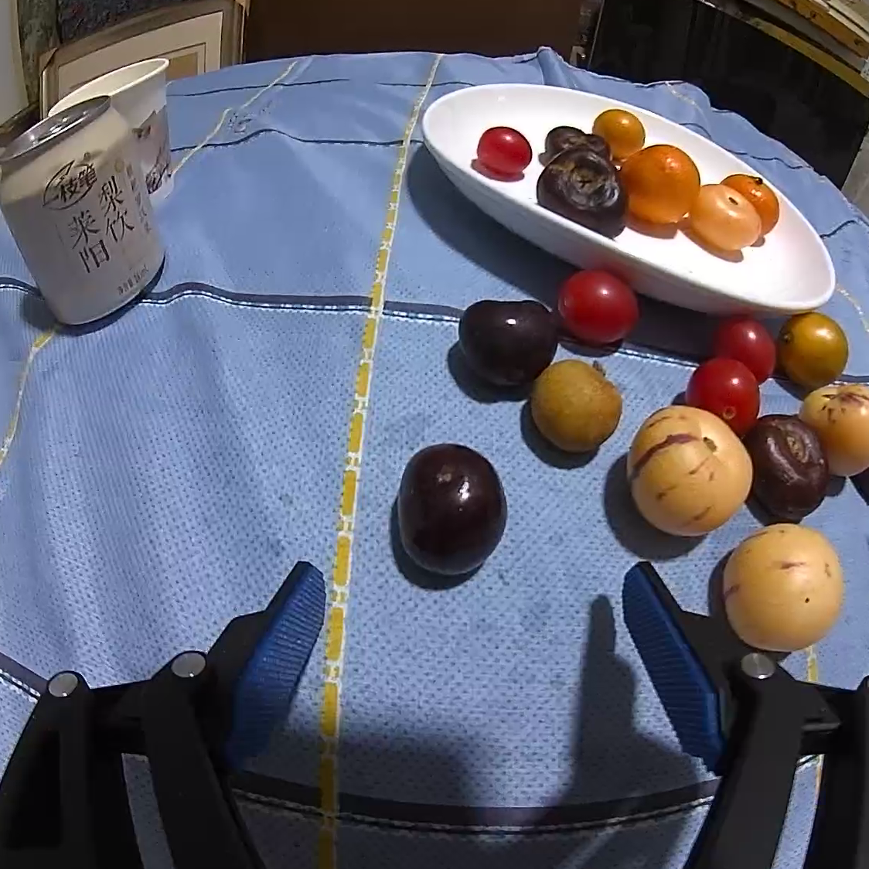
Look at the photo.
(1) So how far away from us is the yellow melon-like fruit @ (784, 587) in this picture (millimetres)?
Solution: 107 millimetres
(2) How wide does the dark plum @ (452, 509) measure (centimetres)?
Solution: 2.7 centimetres
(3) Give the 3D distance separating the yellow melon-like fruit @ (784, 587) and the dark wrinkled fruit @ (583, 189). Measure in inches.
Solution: 7.0 inches
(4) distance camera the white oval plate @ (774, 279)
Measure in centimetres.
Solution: 22.6 centimetres
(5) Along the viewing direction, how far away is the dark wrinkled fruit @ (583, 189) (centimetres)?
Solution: 18.7 centimetres
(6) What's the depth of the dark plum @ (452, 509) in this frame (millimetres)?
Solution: 110 millimetres
